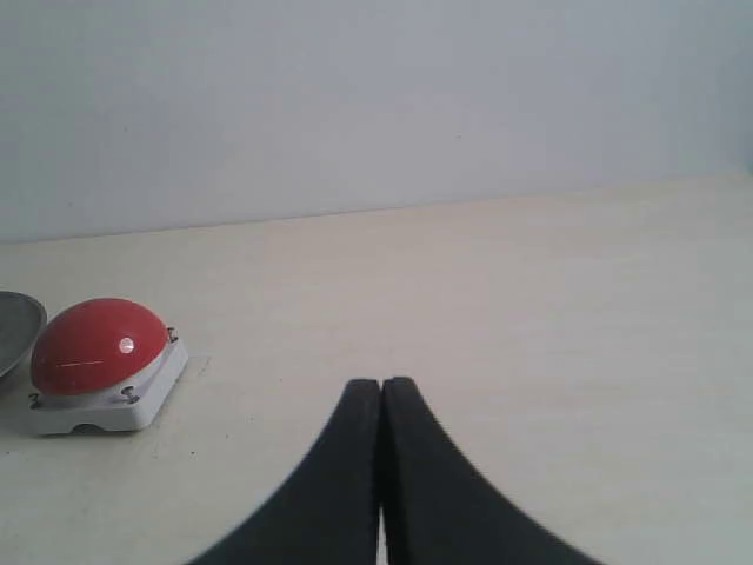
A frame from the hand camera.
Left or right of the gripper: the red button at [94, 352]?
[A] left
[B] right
A

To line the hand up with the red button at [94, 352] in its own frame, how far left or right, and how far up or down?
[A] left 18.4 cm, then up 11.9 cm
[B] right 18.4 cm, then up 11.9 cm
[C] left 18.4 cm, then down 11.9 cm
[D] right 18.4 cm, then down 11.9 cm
C

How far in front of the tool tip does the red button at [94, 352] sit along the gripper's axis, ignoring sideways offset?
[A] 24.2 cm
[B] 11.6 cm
A

